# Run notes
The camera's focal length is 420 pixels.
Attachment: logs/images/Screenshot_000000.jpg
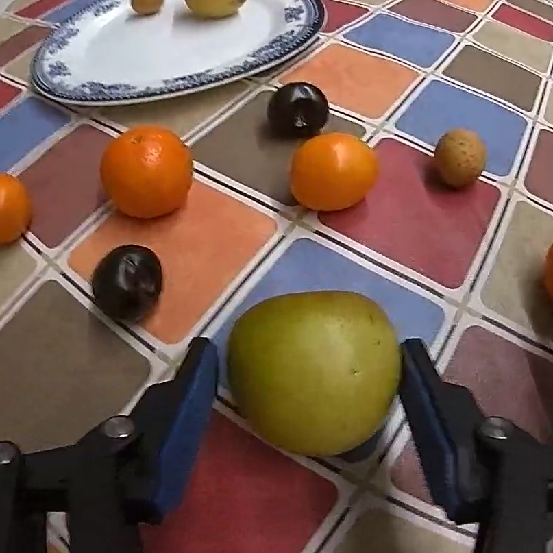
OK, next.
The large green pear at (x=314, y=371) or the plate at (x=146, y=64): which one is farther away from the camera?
plate

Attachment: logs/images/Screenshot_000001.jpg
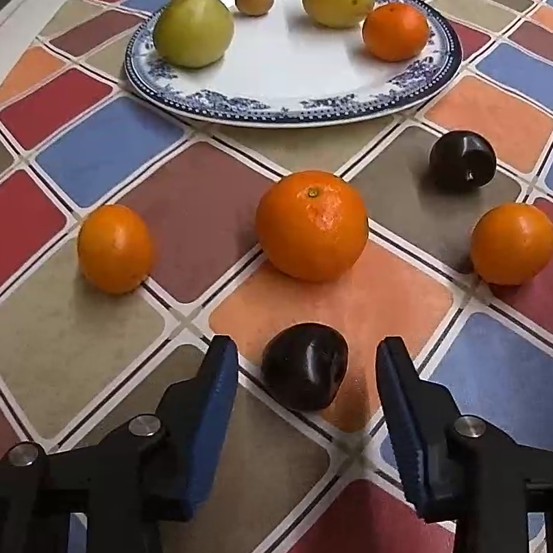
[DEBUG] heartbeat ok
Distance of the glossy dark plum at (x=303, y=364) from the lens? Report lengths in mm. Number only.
117

